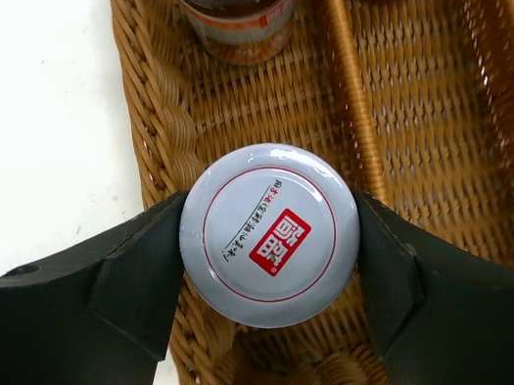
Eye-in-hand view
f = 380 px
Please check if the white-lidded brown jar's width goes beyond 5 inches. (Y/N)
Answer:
N
